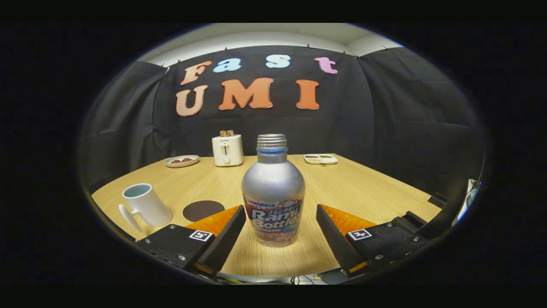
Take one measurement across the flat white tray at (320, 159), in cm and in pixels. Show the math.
Actual span ≈ 17.3 cm
Edge pixels: (304, 159), (337, 159)
Apparent span = 337 - 304 = 33 px
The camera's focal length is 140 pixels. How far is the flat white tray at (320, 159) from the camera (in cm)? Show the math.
Distance = focal length * actual span / apparent span = 140 * 17.3 / 33 = 73.4 cm
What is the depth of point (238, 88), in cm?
81.6
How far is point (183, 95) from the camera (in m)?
0.808
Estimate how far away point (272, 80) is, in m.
0.807
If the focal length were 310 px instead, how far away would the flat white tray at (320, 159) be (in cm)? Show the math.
Distance = focal length * actual span / apparent span = 310 * 17.3 / 33 = 162.5 cm
